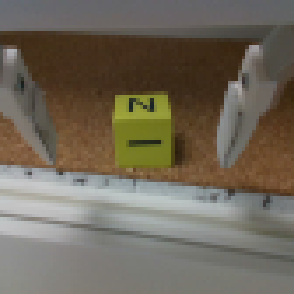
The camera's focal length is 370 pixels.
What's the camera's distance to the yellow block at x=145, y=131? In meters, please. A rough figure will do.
About 0.21 m
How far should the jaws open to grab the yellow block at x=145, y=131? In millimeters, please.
About 32 mm
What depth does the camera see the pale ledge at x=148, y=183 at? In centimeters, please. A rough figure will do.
About 22 cm
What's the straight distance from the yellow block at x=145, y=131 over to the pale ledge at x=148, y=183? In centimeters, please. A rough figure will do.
About 3 cm
